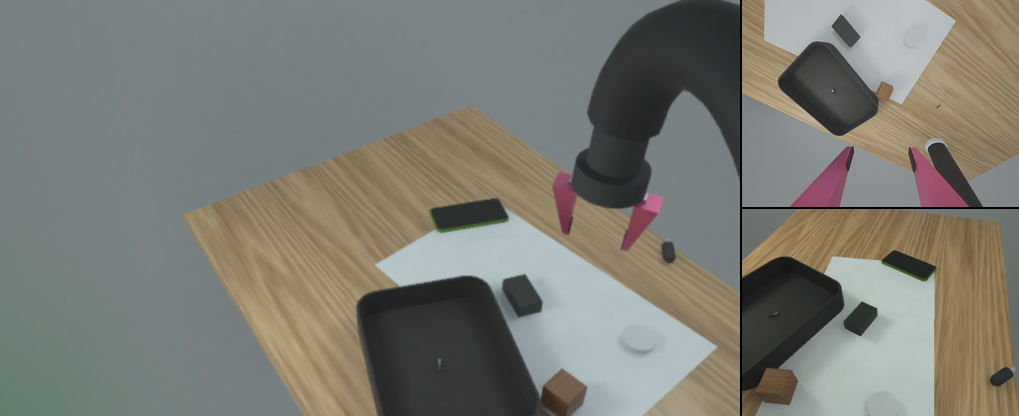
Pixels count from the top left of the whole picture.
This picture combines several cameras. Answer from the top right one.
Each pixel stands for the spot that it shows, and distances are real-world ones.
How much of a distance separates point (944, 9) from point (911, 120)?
36.6 cm

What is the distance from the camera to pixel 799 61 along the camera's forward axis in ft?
1.122

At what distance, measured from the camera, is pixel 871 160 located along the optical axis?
5.173ft

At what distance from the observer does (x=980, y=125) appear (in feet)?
1.524

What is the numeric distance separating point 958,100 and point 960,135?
176 mm

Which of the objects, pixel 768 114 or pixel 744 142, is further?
pixel 744 142

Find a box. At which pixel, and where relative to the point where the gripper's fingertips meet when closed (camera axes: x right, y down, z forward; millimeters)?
[846,31], offset (-95, -251, 179)

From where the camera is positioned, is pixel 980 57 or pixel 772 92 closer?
pixel 980 57

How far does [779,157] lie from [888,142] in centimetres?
193.3

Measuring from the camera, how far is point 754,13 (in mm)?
318

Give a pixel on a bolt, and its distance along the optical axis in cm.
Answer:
(940, 104), 42.2 cm

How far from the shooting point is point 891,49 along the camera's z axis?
1.145 feet

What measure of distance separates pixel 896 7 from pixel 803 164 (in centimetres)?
213.6

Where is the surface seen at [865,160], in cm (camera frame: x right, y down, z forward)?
(-21.0, 80.7, 158.5)

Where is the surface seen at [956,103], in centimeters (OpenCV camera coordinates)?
(28.5, -0.2, 42.3)

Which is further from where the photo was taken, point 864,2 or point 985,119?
point 985,119

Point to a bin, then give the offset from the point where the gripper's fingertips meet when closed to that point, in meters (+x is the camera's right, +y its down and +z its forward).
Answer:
(818,85), offset (-0.224, -0.119, 0.276)

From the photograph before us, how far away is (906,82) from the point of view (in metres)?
0.394

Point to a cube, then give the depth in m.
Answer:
[884, 91], 0.364 m

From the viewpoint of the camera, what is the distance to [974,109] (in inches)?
17.06

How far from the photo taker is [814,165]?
1.668 m
